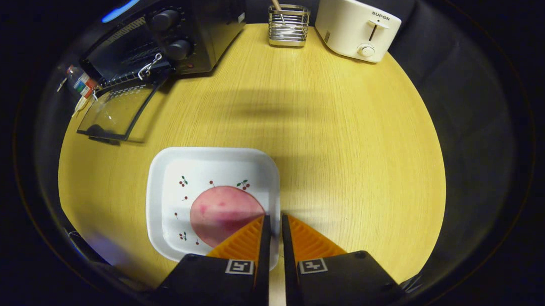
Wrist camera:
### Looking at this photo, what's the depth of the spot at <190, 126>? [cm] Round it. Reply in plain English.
The depth of the spot at <190, 126> is 21 cm.

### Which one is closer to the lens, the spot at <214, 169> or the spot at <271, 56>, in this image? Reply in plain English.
From the camera's viewpoint, the closer of the spot at <214, 169> and the spot at <271, 56> is the spot at <214, 169>.

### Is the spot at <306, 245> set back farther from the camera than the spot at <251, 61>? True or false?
False

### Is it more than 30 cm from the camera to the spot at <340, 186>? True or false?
False

